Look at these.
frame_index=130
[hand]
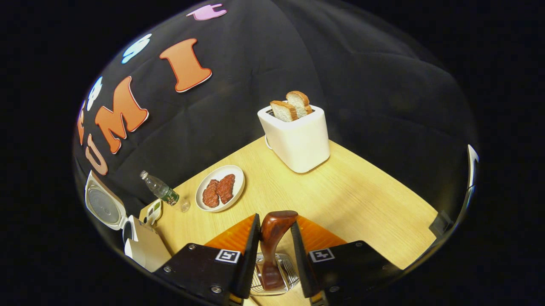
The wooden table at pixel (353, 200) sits 231 mm from the camera.
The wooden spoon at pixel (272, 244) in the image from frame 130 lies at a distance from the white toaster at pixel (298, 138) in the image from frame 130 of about 213 mm.
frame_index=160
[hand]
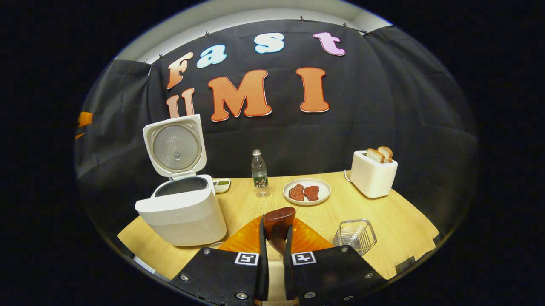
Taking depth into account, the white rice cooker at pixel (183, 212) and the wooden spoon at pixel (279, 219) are 232 mm apart.
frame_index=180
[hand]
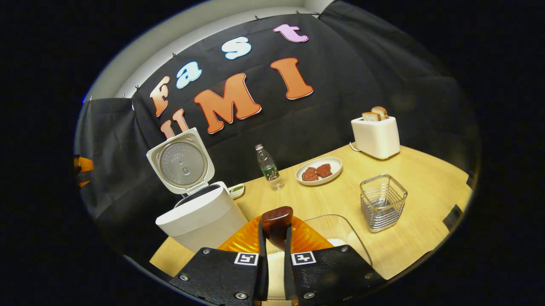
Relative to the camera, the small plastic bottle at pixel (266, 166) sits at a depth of 566 mm.
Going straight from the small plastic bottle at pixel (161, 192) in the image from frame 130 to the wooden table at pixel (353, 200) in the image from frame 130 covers 532 mm.
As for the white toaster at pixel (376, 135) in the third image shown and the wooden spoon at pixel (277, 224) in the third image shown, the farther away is the white toaster.
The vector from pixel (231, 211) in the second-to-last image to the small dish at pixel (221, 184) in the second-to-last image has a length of 254 mm.
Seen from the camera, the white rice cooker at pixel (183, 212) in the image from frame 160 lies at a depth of 215 mm.
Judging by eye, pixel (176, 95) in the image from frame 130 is 401 mm from the camera.
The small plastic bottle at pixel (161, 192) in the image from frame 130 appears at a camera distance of 315 mm.
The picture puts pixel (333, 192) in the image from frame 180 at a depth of 391 mm.
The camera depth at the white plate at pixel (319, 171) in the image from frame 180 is 550 mm.
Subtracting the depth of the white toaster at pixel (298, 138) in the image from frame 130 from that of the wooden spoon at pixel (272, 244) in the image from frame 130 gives -152 mm.
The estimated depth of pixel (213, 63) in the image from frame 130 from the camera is 394 mm.
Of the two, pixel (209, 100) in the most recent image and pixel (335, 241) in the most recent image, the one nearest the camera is pixel (335, 241) in the most recent image.
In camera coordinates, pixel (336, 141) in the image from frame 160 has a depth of 729 mm.
